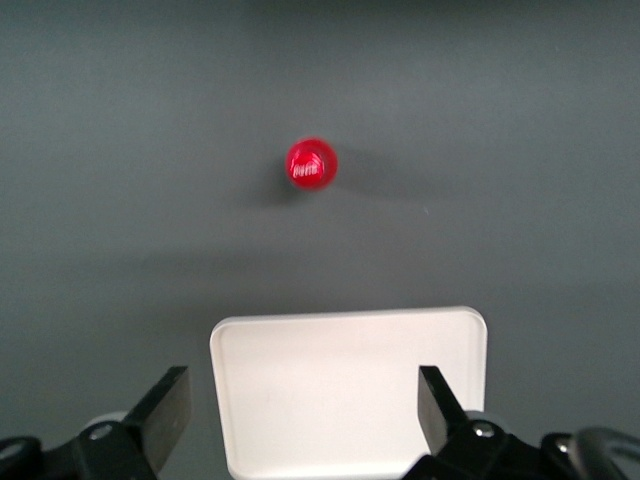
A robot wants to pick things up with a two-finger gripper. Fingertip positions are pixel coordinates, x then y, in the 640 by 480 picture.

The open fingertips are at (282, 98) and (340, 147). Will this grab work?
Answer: No

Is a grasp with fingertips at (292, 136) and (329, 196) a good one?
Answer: Yes

